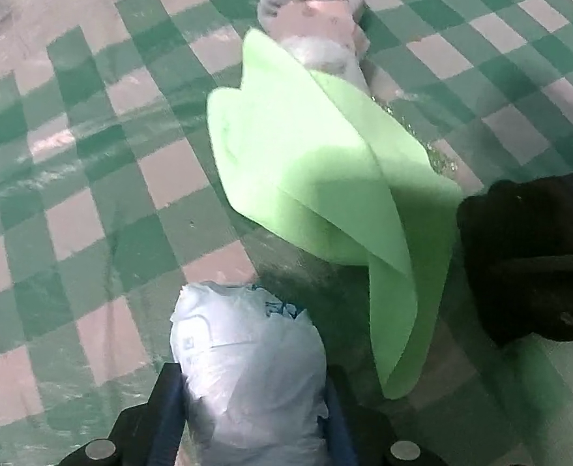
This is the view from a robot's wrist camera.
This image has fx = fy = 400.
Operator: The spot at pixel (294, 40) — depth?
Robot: About 0.155 m
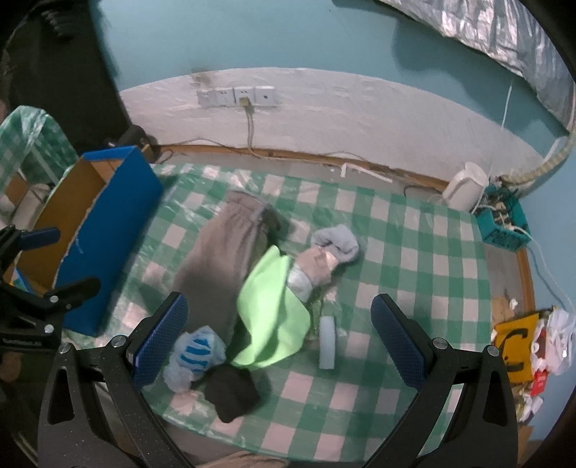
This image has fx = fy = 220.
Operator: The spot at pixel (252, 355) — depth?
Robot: About 0.209 m
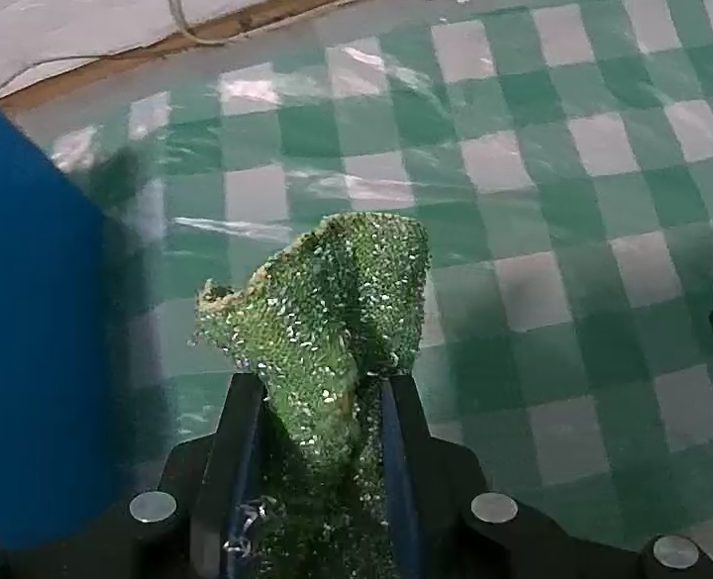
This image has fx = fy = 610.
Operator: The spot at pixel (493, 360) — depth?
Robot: About 0.257 m
